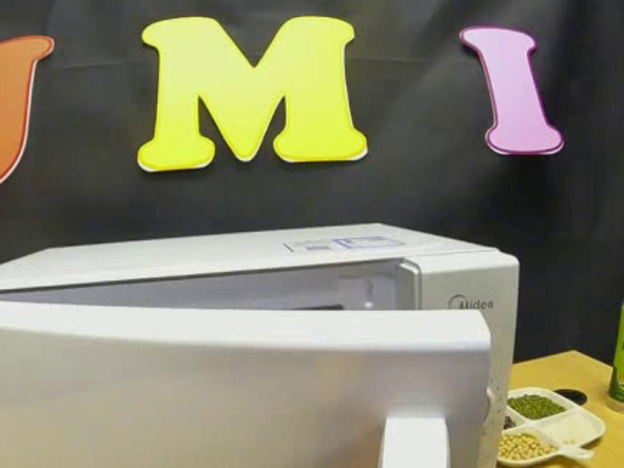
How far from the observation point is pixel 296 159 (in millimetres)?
727

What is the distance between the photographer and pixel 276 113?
28.40 inches

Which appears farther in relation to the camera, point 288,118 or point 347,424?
point 288,118

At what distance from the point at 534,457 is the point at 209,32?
2.689 feet

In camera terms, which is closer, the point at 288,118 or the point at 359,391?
the point at 359,391

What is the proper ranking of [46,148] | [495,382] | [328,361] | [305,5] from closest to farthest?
[328,361] < [495,382] < [46,148] < [305,5]

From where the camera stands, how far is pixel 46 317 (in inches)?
6.29

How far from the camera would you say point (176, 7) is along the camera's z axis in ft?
2.220

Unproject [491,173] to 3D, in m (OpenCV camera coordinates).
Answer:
(0.317, -0.128, 0.767)

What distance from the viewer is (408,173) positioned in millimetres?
763

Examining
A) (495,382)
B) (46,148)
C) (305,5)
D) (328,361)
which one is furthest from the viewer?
(305,5)

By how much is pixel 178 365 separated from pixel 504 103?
2.651 feet

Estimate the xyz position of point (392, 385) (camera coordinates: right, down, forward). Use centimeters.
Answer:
(2.6, 5.6, 14.0)

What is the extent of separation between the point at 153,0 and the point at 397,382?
79.8 centimetres

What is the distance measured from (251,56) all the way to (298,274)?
570 millimetres

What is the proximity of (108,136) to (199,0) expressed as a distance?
0.313 meters

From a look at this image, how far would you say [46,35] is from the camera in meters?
0.610

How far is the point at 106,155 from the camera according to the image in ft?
2.124

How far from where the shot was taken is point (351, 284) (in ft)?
0.966

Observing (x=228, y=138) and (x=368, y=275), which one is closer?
(x=368, y=275)

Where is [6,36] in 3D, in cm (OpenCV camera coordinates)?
(-51.9, -40.0, 58.4)

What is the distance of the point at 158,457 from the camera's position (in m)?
0.156

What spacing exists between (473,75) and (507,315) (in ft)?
2.148
